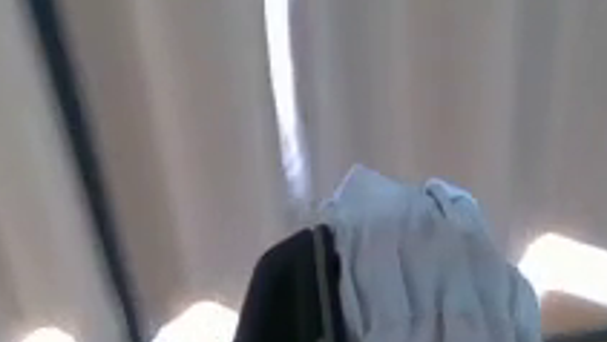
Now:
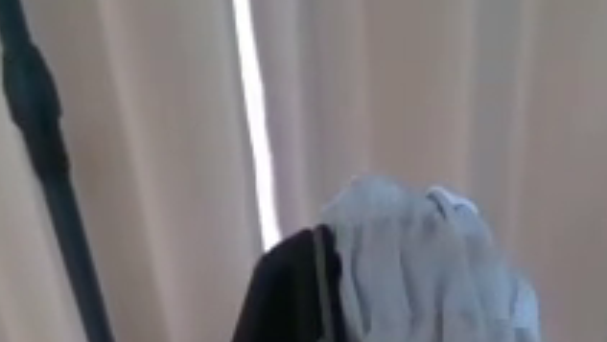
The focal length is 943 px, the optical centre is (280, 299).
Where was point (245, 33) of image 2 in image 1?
out of view
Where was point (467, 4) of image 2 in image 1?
out of view
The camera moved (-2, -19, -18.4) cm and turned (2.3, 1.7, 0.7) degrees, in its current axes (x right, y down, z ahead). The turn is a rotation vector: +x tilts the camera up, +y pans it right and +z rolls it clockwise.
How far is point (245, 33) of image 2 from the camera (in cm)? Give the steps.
Same point in image 1: out of view, so can't triangulate
Depth ≈ 79.2 cm
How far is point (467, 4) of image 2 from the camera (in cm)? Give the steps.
Same point in image 1: out of view, so can't triangulate
Depth ≈ 81.9 cm
